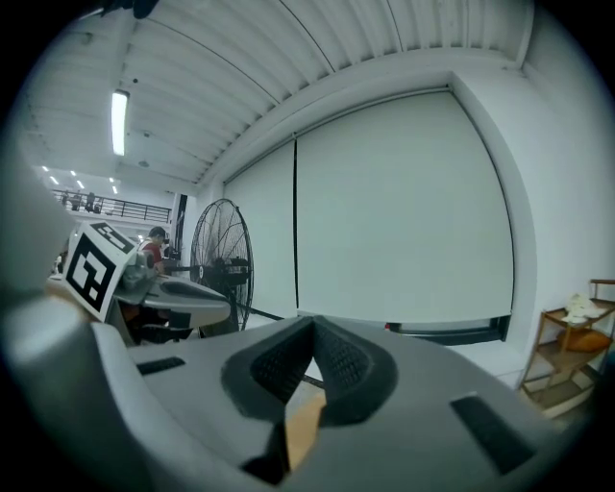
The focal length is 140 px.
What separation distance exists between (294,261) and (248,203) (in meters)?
1.146

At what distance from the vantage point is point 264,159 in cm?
177.1

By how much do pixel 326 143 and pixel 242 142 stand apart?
1.298 metres

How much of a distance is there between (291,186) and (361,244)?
3.062 feet

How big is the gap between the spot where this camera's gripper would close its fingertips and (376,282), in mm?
1003

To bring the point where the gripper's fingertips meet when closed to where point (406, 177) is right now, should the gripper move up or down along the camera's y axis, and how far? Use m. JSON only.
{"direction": "up", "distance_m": 0.553}

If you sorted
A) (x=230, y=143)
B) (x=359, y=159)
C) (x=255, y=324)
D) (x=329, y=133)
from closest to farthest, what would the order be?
(x=359, y=159) < (x=329, y=133) < (x=255, y=324) < (x=230, y=143)

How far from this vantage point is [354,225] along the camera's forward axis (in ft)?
3.559

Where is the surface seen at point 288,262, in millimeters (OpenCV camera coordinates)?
(-228, 161, 1396)

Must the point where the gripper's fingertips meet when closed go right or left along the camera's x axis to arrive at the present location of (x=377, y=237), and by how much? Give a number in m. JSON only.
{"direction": "right", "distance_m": 0.470}

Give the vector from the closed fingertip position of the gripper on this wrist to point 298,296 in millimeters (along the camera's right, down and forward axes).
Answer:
(-123, 416, 1206)

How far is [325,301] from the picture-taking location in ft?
3.831

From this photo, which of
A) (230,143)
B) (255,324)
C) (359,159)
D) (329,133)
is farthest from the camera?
(230,143)

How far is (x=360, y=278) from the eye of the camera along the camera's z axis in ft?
3.386

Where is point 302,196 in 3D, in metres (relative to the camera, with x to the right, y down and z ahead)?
(-0.097, -0.482, 1.366)

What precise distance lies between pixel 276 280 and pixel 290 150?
1483mm

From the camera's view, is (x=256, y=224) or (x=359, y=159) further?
(x=256, y=224)

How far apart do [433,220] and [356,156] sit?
793 mm

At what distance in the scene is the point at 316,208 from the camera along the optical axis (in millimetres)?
1270

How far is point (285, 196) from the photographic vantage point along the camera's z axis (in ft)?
4.871

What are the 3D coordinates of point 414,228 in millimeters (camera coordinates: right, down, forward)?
(687, -121, 859)

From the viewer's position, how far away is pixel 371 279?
3.253 feet

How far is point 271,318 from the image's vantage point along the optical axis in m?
1.626

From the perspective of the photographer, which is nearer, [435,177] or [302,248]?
[435,177]

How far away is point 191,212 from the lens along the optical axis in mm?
2903

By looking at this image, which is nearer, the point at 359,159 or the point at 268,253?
the point at 359,159

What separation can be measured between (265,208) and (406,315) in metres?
1.718
